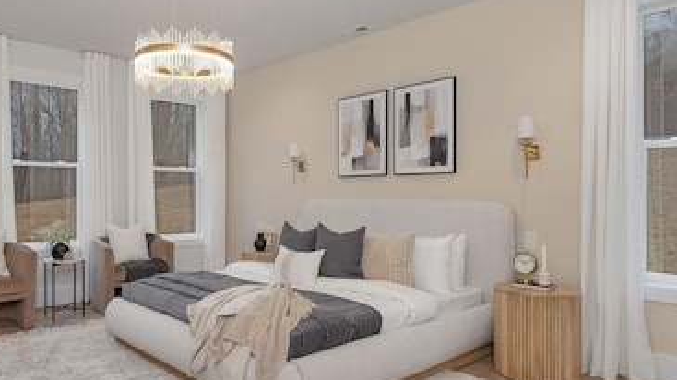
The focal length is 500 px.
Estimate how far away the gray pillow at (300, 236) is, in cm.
455.1
